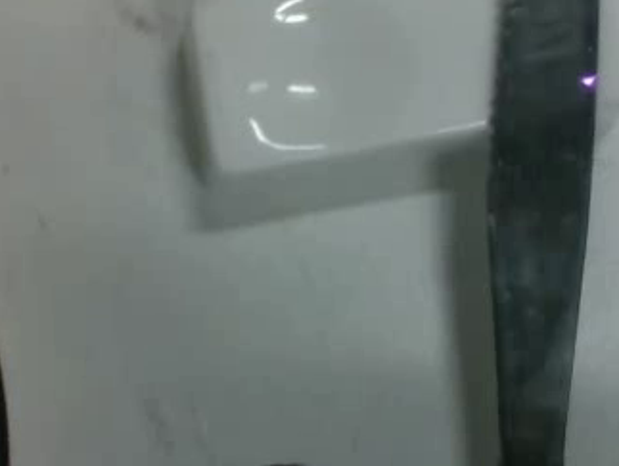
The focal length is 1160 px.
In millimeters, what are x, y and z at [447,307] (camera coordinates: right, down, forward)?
(24, 13, 202)

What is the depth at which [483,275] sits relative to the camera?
204mm

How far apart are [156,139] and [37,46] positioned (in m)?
0.03

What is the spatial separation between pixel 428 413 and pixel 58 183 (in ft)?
0.25

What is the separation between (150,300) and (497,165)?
0.06 metres

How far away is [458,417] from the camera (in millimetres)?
200

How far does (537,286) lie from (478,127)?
29mm

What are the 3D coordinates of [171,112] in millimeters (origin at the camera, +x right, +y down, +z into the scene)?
(-24, -21, 204)

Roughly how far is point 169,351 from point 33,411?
0.083ft

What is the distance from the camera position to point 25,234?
20.0 centimetres

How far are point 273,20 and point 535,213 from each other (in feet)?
0.18

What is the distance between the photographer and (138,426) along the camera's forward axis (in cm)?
19.7

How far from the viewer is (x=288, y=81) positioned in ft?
0.62

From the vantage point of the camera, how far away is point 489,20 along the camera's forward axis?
0.19m

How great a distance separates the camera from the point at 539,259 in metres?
0.20

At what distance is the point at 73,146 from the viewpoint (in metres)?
0.20

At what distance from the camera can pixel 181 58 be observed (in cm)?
20.5

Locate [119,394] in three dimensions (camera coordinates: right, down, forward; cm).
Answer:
(-3.3, 2.8, 19.7)
